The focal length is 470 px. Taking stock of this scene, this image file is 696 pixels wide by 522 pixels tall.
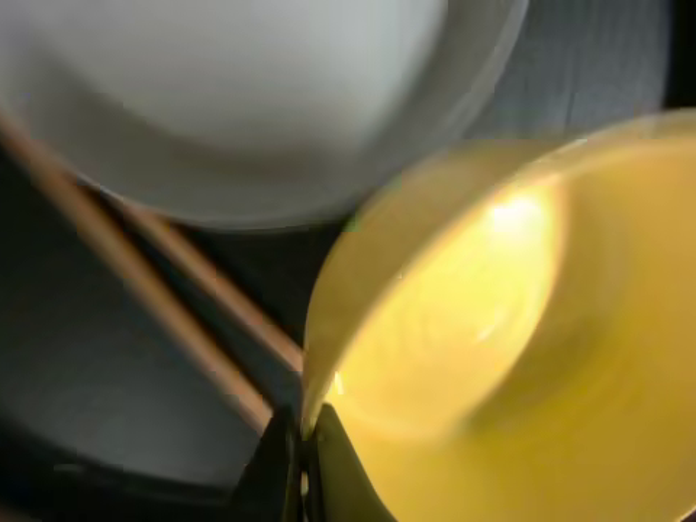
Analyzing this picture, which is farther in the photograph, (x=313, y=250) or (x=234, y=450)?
(x=234, y=450)

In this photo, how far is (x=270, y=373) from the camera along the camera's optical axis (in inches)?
7.67

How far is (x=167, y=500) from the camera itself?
0.678 feet

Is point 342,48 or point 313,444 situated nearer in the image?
point 313,444

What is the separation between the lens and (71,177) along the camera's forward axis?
15.2cm

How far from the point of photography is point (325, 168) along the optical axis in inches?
6.57

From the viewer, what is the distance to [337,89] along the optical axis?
161 millimetres

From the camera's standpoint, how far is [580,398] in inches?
6.17

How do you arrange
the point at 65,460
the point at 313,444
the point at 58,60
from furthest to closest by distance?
the point at 65,460 → the point at 58,60 → the point at 313,444

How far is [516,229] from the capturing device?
14.2 centimetres

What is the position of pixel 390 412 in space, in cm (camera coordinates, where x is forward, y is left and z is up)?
(15.1, -1.3, -4.8)

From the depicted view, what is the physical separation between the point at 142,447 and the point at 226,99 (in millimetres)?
149

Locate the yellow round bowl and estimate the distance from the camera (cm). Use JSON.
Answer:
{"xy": [541, 319], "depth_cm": 15.6}

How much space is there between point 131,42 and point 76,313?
3.88 inches

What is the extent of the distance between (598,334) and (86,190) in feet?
0.575

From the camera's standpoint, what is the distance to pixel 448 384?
0.507 feet

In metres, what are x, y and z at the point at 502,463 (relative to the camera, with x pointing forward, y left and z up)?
(0.154, -0.049, -0.065)

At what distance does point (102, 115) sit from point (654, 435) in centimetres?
19.9
